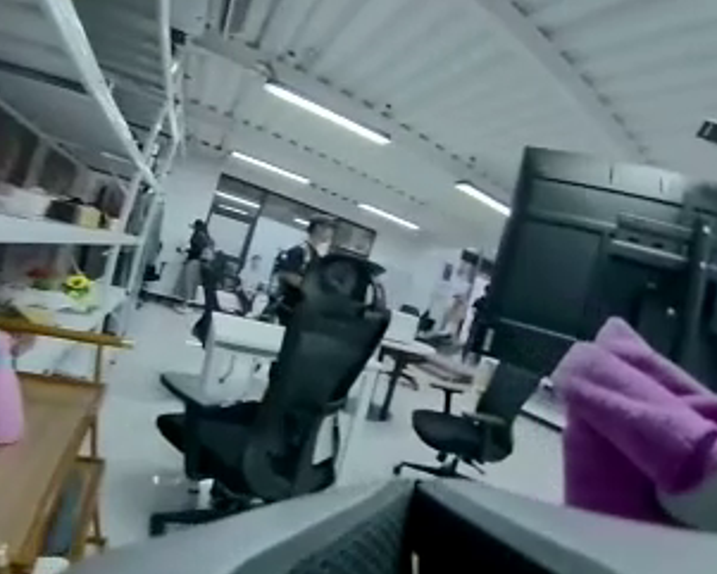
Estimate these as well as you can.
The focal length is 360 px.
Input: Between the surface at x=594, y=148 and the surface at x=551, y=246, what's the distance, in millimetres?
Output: Straight line: 2615mm.
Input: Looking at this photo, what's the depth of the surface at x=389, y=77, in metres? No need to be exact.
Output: That's 2.83m.
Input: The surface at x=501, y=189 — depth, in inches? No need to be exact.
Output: 159in from the camera.
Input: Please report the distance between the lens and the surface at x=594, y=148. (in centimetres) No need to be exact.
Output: Around 272cm.
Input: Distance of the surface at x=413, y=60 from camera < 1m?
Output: No
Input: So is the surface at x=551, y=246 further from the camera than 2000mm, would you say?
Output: No
